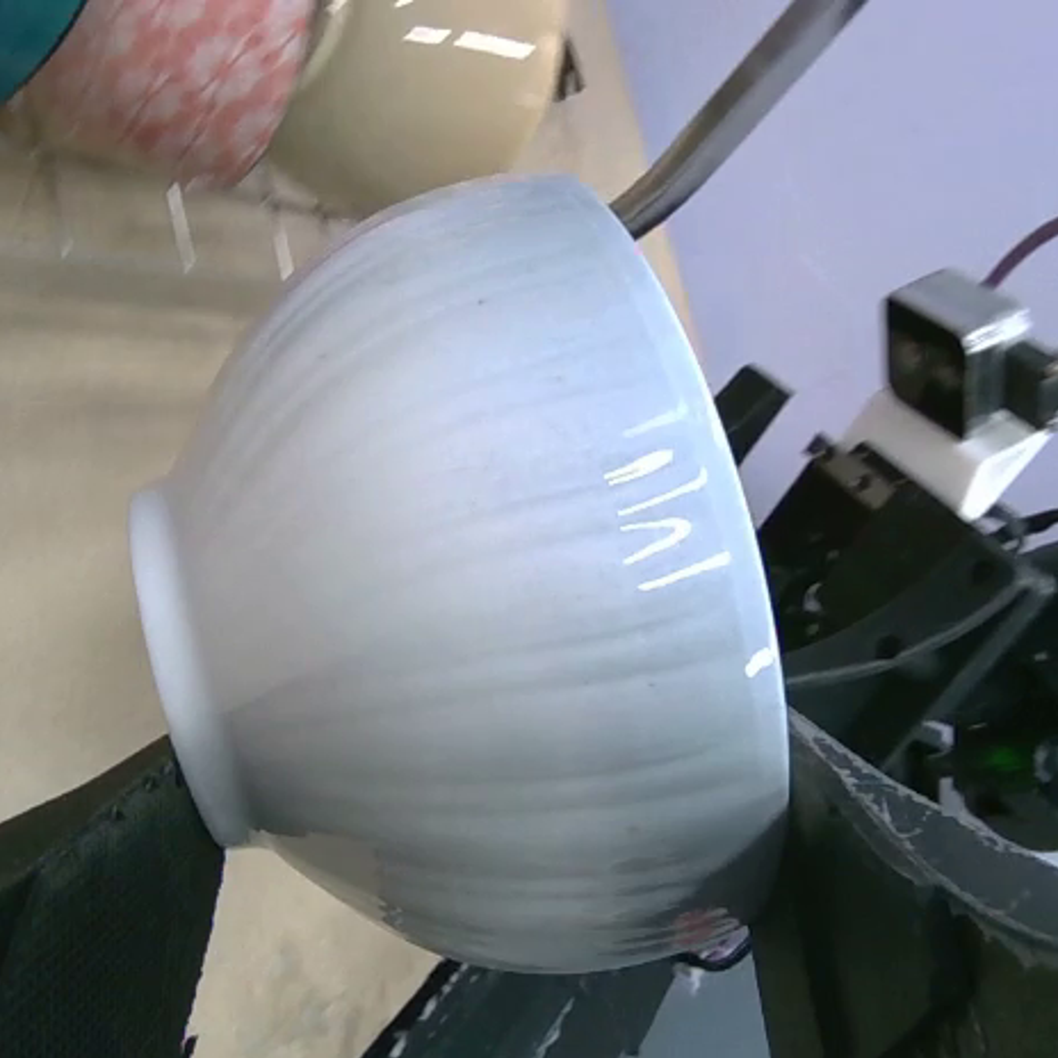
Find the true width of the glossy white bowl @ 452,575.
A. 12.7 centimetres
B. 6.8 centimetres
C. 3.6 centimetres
B.

